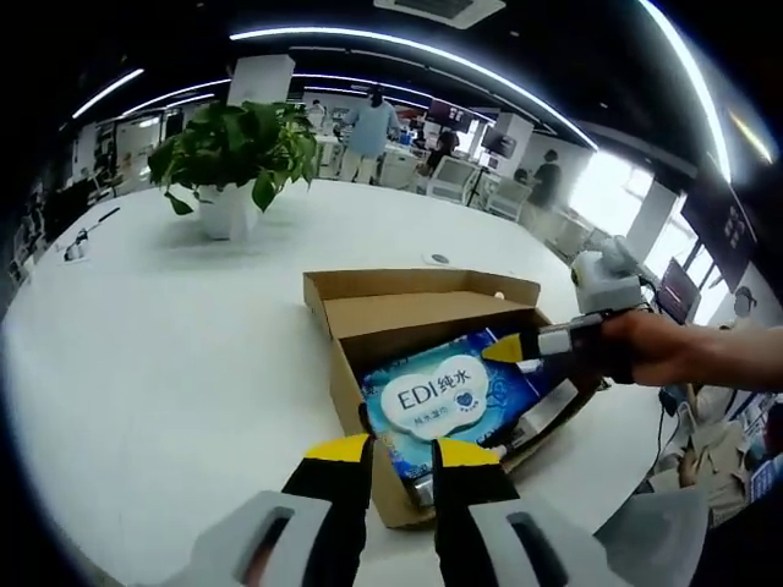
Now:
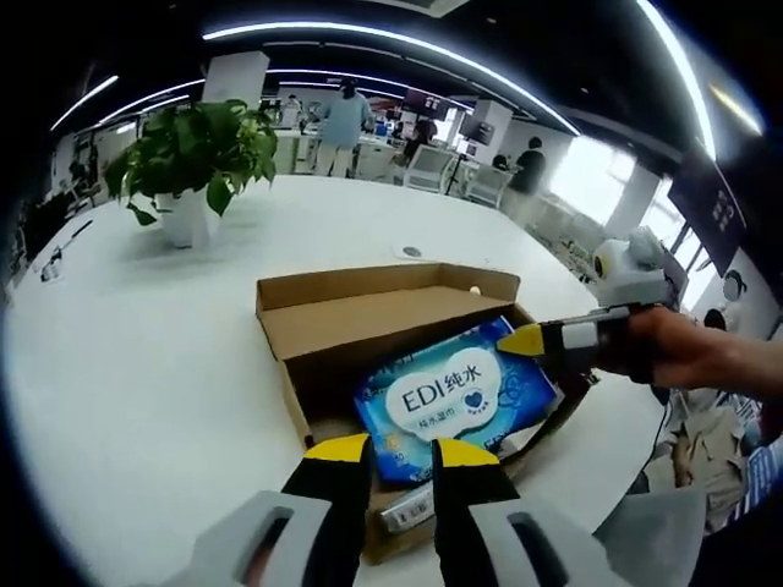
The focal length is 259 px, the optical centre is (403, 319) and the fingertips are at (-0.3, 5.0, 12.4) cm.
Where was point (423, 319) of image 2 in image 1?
[455, 316]
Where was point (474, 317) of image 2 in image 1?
[499, 316]
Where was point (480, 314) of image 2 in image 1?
[504, 315]
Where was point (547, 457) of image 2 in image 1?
[552, 456]
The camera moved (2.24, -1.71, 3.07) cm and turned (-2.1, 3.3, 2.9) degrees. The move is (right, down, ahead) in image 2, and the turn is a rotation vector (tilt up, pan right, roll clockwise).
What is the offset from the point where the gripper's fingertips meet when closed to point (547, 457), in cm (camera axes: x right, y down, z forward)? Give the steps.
Match in image 1: (552, 456)
Lens distortion: too large to triangulate
Depth by eye ≈ 25.7 cm
Right of the camera ≈ 18.4 cm
Down from the camera ≈ 17.7 cm
From the fingertips = (right, down, depth) - fingertips = (18.4, 17.7, 25.7) - (-0.3, 5.0, 12.4) = (18.7, 12.7, 13.3) cm
Would the fingertips close on that exact spot? no
